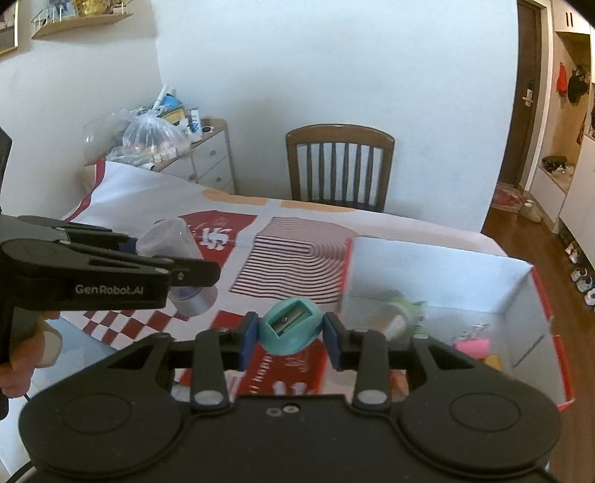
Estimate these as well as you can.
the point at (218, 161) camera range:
1168 mm
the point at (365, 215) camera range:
560 mm
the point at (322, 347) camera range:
338 mm
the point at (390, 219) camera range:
544 mm
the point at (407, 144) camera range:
1011 mm
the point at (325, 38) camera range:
818 mm
